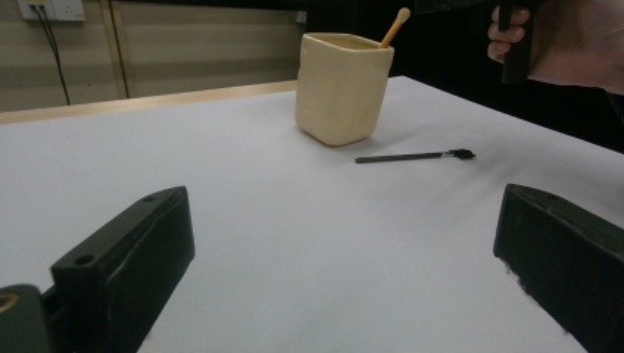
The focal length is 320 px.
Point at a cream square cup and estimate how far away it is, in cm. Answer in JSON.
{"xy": [345, 63], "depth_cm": 31.6}
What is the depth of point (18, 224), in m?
0.217
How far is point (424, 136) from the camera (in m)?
0.435
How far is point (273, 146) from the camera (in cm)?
35.7
